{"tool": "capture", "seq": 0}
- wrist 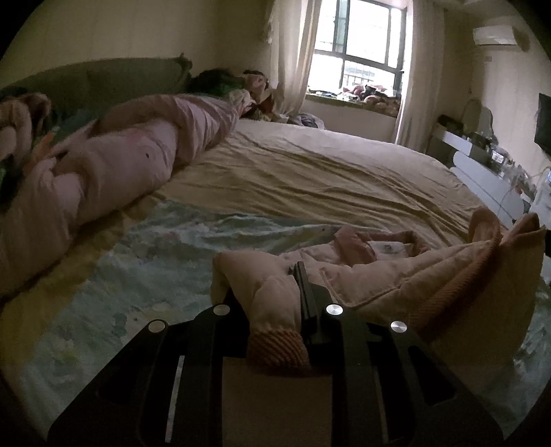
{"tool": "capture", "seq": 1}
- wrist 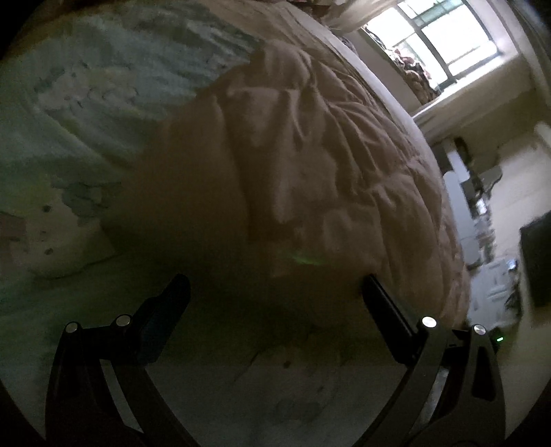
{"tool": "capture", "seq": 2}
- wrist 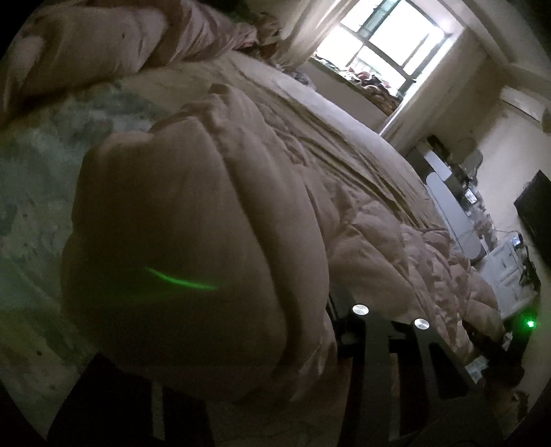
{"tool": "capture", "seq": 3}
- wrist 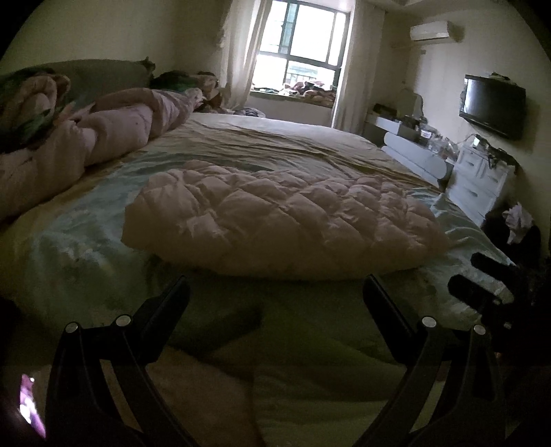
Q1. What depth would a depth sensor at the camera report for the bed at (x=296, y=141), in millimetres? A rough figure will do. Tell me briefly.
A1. I'd estimate 1077 mm.

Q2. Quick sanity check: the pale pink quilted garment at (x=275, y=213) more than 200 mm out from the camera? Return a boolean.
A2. True

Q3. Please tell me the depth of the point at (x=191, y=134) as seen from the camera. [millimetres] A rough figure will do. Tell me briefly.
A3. The depth is 986 mm.

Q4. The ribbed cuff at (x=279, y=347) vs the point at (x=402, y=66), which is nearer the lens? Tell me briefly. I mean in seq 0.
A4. The ribbed cuff at (x=279, y=347) is nearer.

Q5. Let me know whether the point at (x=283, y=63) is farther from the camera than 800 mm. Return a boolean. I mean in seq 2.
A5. True

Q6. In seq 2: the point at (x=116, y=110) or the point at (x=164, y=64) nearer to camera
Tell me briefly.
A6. It's the point at (x=116, y=110).

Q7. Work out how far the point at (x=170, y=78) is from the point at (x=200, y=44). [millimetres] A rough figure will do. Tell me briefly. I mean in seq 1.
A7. My estimate is 104 mm.

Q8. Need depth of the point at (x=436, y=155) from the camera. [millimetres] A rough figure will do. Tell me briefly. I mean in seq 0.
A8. About 2049 mm from the camera.

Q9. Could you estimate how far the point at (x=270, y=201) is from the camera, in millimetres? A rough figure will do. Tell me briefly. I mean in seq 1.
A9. It's 96 mm away.

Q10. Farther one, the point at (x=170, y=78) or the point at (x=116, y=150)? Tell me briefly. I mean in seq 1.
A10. I'd go with the point at (x=170, y=78).

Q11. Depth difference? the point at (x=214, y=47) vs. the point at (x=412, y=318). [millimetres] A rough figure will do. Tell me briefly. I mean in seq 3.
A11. The point at (x=214, y=47) sits 1958 mm further back.

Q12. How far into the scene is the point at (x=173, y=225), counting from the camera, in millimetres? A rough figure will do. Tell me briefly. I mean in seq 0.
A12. It's 442 mm away.

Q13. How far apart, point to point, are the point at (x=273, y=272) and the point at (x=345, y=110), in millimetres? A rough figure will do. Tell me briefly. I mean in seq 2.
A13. approx 2662 mm

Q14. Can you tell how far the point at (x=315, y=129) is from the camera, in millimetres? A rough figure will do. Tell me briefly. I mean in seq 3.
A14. Roughly 1593 mm from the viewpoint.

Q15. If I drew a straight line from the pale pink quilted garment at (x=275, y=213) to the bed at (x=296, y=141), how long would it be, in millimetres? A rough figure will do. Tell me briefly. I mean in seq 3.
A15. It comes to 894 mm.

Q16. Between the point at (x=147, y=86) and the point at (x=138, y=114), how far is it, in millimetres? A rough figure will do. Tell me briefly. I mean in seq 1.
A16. Estimated: 43 mm.

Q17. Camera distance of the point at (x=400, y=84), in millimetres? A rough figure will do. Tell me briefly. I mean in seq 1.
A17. Approximately 1789 mm.

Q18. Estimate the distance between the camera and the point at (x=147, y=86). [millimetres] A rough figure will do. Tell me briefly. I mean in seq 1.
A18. It's roughly 139 mm from the lens.

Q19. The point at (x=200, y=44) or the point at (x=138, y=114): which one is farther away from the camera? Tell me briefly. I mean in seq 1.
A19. The point at (x=200, y=44), it's more distant.

